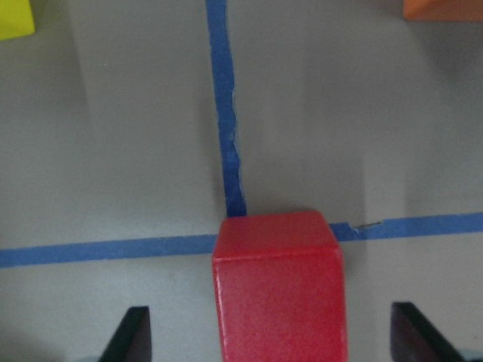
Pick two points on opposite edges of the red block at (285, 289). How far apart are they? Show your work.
True size ≈ 4.9 cm
Edges: (216, 294), (343, 286)
Size in pixels = √((343 - 216)² + (294 - 286)²) = 127 px
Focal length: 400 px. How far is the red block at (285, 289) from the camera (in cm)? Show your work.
Depth = focal length · true size / size in pixels = 400 · 4.9 / 127 = 15.4 cm
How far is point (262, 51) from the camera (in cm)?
18.3
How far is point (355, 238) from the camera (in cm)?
19.6
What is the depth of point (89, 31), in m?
0.18
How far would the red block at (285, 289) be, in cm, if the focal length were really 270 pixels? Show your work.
Depth = focal length · true size / size in pixels = 270 · 4.9 / 127 = 10.4 cm
